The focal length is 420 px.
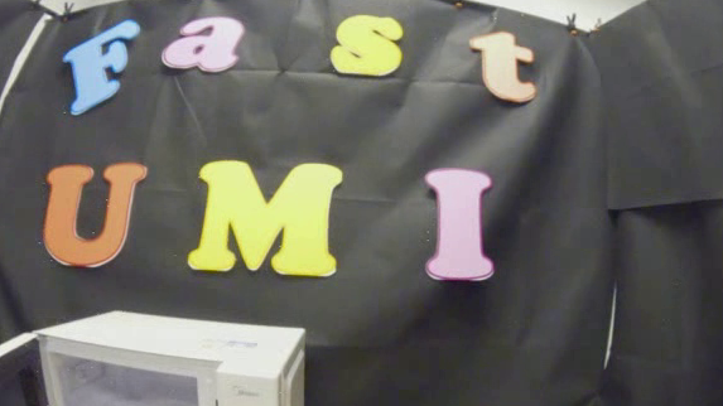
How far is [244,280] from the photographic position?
899 millimetres

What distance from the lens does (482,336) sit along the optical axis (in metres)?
0.867

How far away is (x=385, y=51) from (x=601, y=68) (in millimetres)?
647

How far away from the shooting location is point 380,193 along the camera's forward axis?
37.77 inches

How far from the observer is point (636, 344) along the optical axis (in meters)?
0.729

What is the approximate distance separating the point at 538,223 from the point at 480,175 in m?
0.200

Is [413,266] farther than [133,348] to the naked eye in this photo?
Yes

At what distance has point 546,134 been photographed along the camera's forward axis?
3.220ft

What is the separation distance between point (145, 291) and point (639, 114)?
1352 mm

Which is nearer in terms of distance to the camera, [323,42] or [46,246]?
[46,246]

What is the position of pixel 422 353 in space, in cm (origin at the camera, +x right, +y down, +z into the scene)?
(14.2, 38.9, 85.6)

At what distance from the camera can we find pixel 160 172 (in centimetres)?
94.2

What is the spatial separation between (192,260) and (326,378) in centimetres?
45.5

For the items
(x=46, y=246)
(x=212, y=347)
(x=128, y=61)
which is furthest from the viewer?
(x=128, y=61)

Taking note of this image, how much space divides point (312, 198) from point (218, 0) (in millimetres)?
837

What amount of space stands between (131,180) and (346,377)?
0.773 metres

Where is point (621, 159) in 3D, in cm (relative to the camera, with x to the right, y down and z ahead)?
(67.8, -16.9, 91.0)

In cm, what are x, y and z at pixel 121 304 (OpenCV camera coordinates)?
(-59.5, 25.2, 83.7)

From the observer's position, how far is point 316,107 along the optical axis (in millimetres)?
1011

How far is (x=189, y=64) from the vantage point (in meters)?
1.020

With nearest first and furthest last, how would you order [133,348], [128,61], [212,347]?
[133,348] → [212,347] → [128,61]

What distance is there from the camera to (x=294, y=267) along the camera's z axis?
911mm

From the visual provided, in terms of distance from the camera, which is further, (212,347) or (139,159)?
(139,159)
